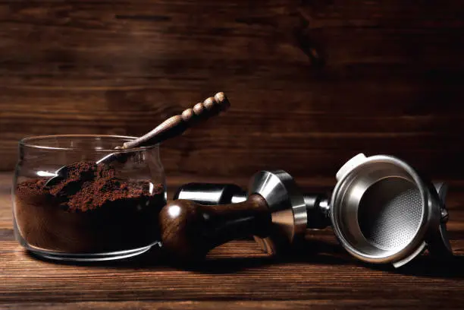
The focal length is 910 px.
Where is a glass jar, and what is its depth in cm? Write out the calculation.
Pixel: (86, 197)
Endpoints: (12, 193), (165, 202)
Size in the image = √((165 - 12)² + (202 - 193)²) = 153 px
True size ≈ 10.4 cm
Depth = focal length × true size / size in the image = 910 × 10.4 / 153 = 61.9 cm
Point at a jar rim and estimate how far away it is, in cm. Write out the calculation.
Pixel: (42, 137)
Endpoints: (19, 142), (158, 145)
Size in the image = √((158 - 19)² + (145 - 142)²) = 139 px
True size ≈ 10.0 cm
Depth = focal length × true size / size in the image = 910 × 10.0 / 139 = 65.5 cm
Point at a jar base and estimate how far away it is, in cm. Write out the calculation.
Pixel: (90, 254)
Endpoints: (32, 254), (158, 245)
Size in the image = √((158 - 32)² + (254 - 245)²) = 126 px
True size ≈ 8.6 cm
Depth = focal length × true size / size in the image = 910 × 8.6 / 126 = 62.1 cm
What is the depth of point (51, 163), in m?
0.618
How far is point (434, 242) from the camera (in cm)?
62.4
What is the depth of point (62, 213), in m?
0.601
